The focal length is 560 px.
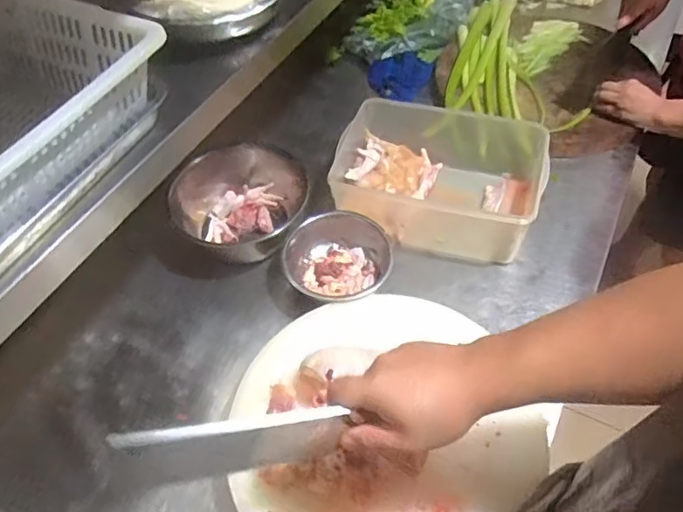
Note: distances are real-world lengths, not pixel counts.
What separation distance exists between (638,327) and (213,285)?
0.634m

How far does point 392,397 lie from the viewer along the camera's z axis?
44.9cm

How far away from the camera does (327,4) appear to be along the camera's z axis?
1.211 m

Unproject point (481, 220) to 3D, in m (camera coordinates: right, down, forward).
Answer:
(0.201, -0.051, 0.798)

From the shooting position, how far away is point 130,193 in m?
0.875

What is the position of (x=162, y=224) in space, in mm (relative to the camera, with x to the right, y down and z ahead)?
(-289, -50, 895)

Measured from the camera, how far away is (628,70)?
112.1cm

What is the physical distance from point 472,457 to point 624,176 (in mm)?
613

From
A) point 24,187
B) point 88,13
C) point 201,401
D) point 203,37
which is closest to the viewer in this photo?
point 24,187

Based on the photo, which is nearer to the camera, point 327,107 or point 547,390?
point 547,390

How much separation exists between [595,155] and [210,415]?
0.798 m

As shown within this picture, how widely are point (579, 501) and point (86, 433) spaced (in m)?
0.626

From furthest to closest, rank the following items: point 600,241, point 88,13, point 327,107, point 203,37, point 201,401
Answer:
point 327,107, point 600,241, point 201,401, point 203,37, point 88,13

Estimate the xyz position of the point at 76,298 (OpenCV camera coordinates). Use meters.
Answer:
(-0.389, 0.062, 0.815)

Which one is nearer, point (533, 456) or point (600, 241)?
point (533, 456)

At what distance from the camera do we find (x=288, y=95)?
1077mm

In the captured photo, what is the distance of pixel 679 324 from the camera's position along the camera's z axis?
40.3 cm

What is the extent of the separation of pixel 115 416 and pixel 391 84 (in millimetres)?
822

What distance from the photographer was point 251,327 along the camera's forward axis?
2.739ft

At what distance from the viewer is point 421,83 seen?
117.8cm

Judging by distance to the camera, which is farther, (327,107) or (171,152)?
(327,107)

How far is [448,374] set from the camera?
1.464ft

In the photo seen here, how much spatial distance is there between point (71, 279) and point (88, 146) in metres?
0.336
